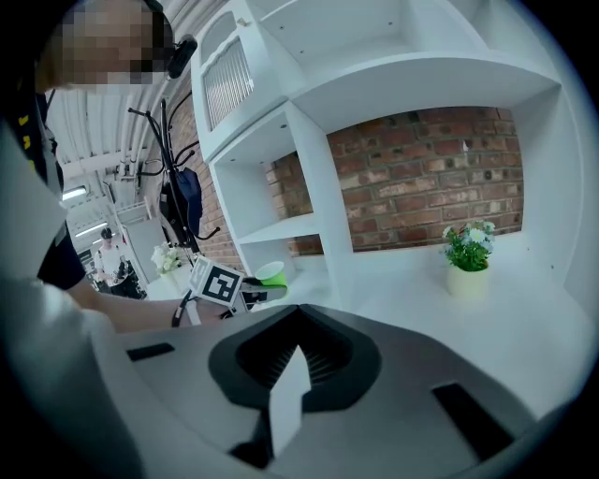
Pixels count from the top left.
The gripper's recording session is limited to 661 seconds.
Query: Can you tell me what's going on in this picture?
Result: A fisheye view shows someone with an arm stretched toward a white shelving unit, holding a device with a patterned marker near a green and white object.
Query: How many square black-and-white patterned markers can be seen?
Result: There is one patterned marker.
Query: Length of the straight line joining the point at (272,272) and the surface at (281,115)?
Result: Around 35.0 centimetres, point to point.
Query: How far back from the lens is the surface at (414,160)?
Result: 37.0 centimetres from the camera.
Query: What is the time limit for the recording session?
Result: 661 seconds
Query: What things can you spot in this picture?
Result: Shelving unit, potted flowers, brick wall, coat rack, people, black-and-white marker
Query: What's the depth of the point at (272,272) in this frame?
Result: Roughly 34.6 centimetres.
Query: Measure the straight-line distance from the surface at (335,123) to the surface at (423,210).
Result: Roughly 42.3 centimetres in a straight line.
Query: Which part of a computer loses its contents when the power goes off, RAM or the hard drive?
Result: RAM
